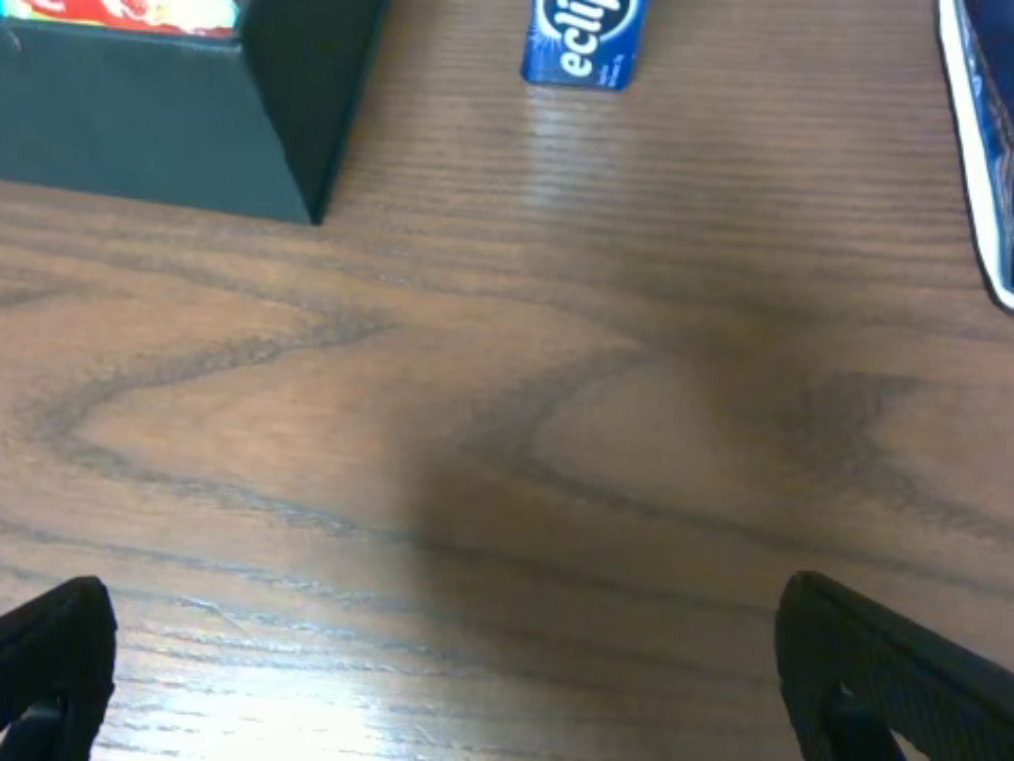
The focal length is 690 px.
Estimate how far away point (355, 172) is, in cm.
23.5
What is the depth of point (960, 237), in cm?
21.4
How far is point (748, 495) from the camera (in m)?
0.19
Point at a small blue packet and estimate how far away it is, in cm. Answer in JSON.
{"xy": [560, 51], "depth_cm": 23.1}
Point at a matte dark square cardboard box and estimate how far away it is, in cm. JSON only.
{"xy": [157, 117], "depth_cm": 19.0}
